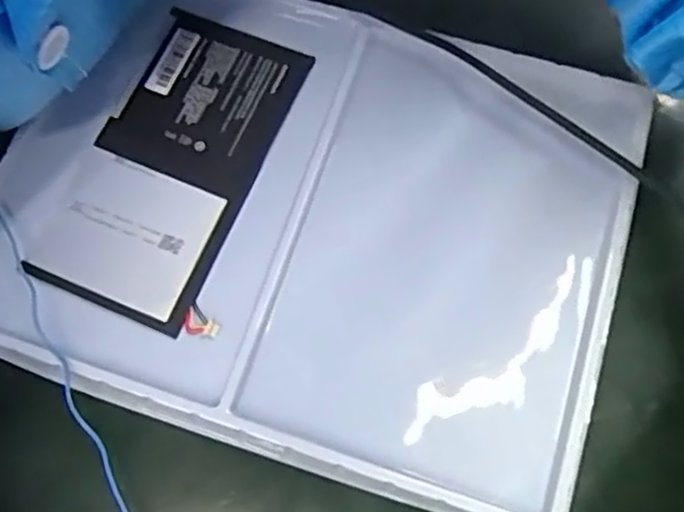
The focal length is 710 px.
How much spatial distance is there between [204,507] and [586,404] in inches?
7.27

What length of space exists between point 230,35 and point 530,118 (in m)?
0.17

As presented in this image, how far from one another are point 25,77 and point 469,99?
228 mm

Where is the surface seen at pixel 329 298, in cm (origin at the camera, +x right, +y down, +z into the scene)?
(-0.7, 2.2, 36.5)

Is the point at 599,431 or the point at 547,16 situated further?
the point at 547,16

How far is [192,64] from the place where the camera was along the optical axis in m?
0.40

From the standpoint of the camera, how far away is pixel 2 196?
36.2 cm

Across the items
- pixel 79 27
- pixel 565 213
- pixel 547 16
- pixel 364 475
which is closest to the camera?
pixel 79 27

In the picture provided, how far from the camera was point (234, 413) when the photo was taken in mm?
332

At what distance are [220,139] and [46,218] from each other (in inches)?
3.98

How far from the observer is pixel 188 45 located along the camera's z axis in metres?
0.40

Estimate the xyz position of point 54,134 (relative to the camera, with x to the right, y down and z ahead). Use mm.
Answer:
(-157, -66, 377)

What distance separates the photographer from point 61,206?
1.206ft

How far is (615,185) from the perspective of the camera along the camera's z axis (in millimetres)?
364

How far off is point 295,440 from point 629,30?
23.4 centimetres

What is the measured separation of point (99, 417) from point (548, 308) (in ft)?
0.74

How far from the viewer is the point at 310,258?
37.0cm

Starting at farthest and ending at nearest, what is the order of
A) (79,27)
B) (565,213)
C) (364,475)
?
(565,213) → (364,475) → (79,27)

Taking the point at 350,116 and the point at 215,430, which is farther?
the point at 350,116

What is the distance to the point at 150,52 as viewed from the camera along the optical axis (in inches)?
16.00

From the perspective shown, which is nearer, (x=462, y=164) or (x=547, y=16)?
(x=462, y=164)

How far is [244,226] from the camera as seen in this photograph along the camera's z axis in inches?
14.54

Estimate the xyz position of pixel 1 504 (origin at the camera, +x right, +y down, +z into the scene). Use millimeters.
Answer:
(-163, 119, 332)
